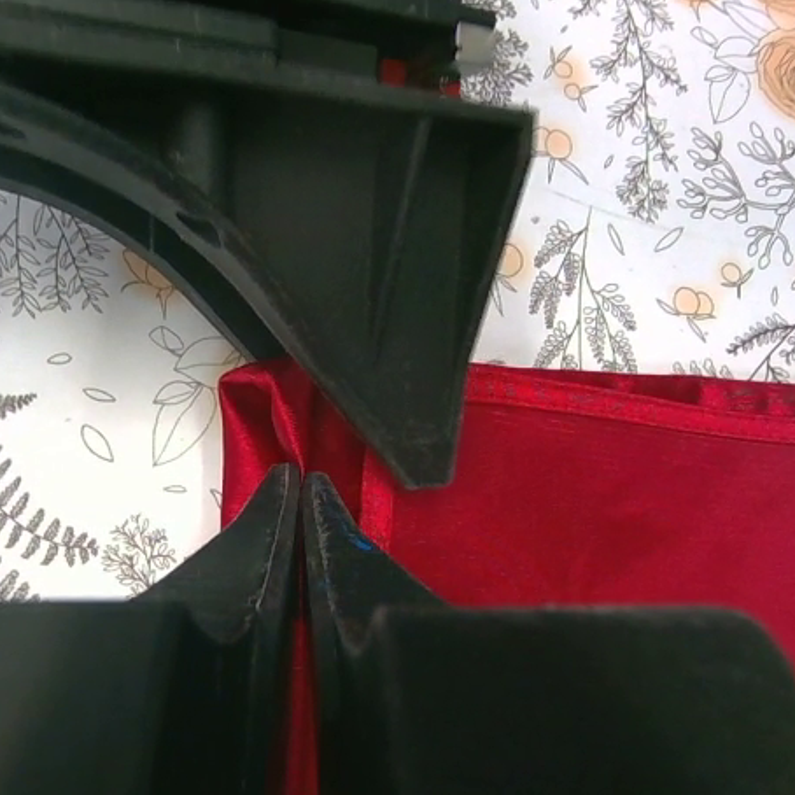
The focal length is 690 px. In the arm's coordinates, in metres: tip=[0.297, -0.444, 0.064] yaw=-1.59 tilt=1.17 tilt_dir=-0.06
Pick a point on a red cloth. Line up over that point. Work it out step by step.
Red cloth: pixel (673, 491)
Spot straight below the gripper: (286, 509)
Gap right in the picture ≈ 0.096 m
Gap up in the picture ≈ 0.003 m
Picture right, in the arm's axes = (cos(yaw), sin(yaw)) = (cos(-1.59), sin(-1.59)) = (-0.019, -1.000)
Picture up, in the arm's axes = (-sin(yaw), cos(yaw)) = (1.000, -0.019)
Move = gap right × picture right + gap up × picture up = 0.096 × (-0.019, -1.000) + 0.003 × (1.000, -0.019) = (0.001, -0.096) m
New position = tip + move = (0.297, -0.444) + (0.001, -0.096) = (0.298, -0.540) m
Length of the move = √(0.001² + (-0.096)²) = 0.096 m
Lined up already (within 0.02 m)? 0.096 ≥ 0.02, so no
